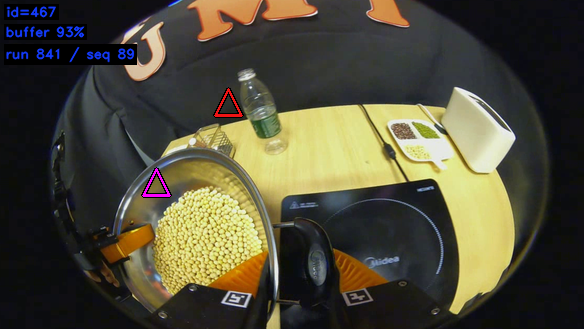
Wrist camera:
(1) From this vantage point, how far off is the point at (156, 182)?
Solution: Approximately 0.186 m.
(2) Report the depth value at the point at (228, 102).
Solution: Approximately 0.628 m.
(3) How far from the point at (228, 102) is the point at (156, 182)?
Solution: Approximately 0.544 m.
